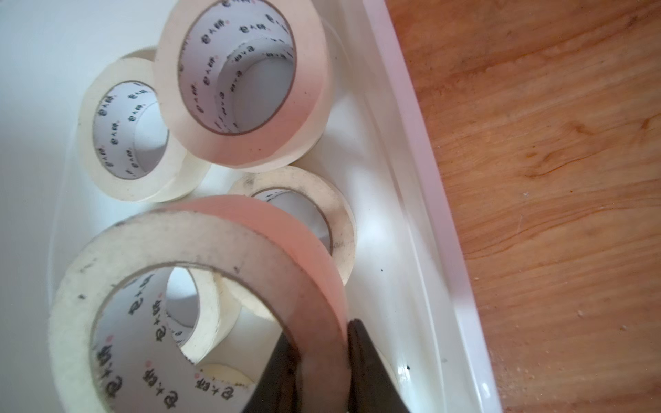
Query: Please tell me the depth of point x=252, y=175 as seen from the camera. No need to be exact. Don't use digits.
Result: One hundred seventy-eight millimetres.
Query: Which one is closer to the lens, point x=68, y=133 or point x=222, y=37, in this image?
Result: Point x=222, y=37.
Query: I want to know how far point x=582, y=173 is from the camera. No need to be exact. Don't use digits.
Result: One hundred seventy millimetres.
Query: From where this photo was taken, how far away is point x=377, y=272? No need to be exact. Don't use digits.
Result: One hundred ninety-four millimetres.
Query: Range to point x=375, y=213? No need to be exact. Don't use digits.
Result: One hundred ninety-three millimetres.
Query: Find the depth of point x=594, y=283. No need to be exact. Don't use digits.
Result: One hundred sixty-nine millimetres.
